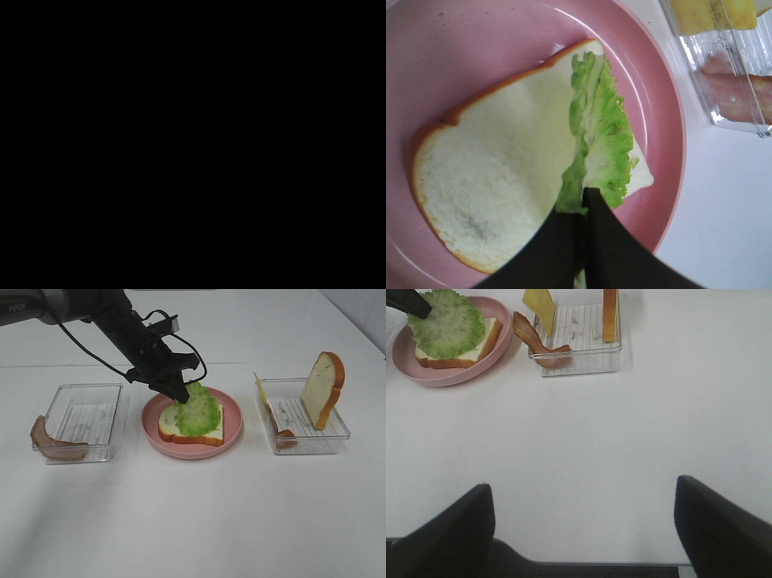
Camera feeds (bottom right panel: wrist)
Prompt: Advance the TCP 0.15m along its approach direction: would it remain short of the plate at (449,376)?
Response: Yes

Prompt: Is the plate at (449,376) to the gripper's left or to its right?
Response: left

